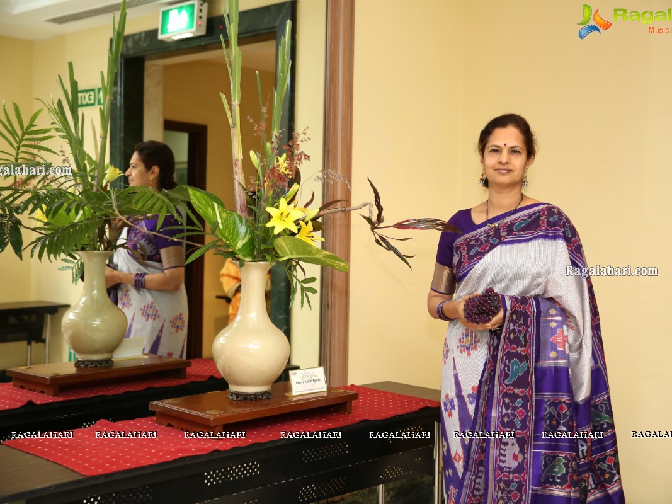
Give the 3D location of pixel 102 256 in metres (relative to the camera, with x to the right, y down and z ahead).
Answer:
(-0.65, 0.01, 2.12)

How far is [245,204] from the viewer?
6.05 ft

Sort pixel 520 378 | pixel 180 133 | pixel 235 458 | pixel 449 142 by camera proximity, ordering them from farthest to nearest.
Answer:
pixel 449 142, pixel 180 133, pixel 520 378, pixel 235 458

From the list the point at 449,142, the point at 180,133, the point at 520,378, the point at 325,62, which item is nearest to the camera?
the point at 520,378

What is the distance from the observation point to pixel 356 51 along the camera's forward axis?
2899mm

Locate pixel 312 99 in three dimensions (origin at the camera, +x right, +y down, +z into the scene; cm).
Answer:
(-9, -58, 285)

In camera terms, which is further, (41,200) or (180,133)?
(180,133)

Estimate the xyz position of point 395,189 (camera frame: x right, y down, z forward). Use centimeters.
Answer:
(24, -26, 310)

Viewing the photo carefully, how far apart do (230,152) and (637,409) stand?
6.16 feet

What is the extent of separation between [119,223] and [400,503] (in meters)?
1.70

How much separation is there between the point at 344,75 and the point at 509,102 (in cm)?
91

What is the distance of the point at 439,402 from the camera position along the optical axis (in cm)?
219

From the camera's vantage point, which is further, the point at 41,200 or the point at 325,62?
the point at 325,62

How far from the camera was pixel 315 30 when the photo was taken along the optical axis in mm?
2840

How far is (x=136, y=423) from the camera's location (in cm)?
174

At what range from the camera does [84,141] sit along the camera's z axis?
2.18 metres

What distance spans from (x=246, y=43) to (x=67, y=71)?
71 cm

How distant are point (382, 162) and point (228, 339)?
1.43 metres

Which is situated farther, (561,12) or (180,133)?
(561,12)

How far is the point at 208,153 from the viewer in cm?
242

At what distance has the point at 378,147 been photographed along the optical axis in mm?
3005

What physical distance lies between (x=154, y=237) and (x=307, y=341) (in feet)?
2.78

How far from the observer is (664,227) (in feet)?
9.45
